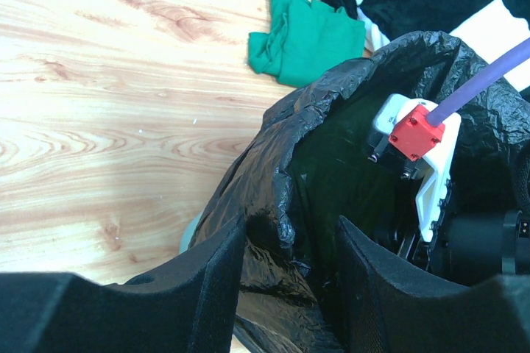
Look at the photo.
Prompt: How far is it from the fingertips to the green cloth at 313,40 (centimeters)? No need to be exact. Spell it out.
Response: Forty-one centimetres.

